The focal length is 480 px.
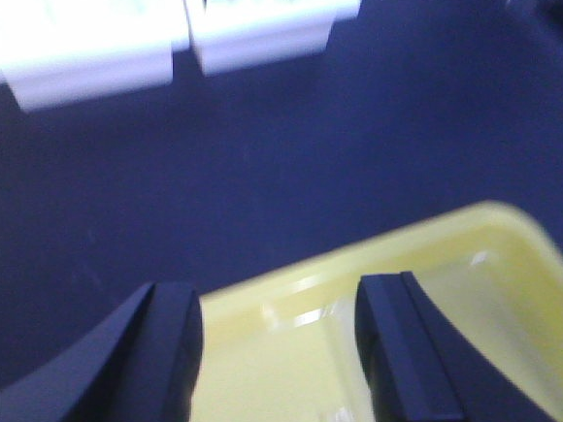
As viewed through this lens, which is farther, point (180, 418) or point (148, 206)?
point (148, 206)

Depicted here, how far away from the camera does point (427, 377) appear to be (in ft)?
0.26

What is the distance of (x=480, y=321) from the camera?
13.81 inches

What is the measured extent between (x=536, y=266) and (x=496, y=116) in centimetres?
17.2

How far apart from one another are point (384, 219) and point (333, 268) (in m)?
0.09

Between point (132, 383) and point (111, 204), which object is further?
point (111, 204)

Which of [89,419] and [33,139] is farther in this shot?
[33,139]

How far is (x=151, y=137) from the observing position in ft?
1.34

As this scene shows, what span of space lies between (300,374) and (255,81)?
10.80 inches

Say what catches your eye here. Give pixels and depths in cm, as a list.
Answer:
- yellow tray [503,268]: 37.0 cm

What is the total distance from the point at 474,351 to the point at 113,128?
1.257ft

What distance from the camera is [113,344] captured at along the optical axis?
85 millimetres

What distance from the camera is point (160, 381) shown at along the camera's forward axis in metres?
0.08

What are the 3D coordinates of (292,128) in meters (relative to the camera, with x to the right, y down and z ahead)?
(0.010, -0.075, 0.430)

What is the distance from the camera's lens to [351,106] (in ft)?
1.48

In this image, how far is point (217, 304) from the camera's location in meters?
0.30

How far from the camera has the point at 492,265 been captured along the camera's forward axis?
373 mm

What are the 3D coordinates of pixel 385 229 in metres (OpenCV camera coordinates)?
(0.083, 0.015, 0.382)
